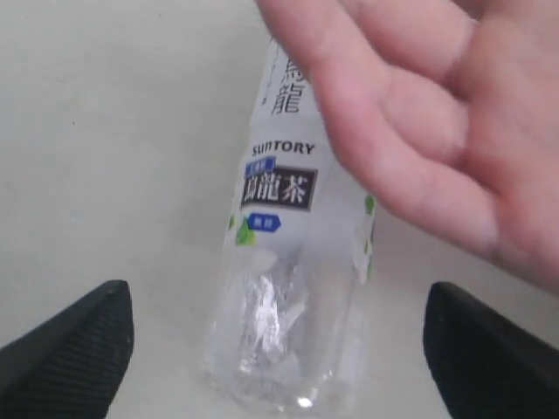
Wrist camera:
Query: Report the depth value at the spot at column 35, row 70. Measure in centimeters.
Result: 25.9
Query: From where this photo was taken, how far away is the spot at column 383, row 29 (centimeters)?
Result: 10.5
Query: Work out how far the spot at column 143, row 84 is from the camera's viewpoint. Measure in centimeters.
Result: 24.3
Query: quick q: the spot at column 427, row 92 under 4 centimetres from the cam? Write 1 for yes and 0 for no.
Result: 0
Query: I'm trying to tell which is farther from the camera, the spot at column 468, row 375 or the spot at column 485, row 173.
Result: spot at column 485, row 173
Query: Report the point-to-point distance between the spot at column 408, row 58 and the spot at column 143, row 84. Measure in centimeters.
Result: 17.5
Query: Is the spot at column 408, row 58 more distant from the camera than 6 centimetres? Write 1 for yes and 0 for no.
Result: 1
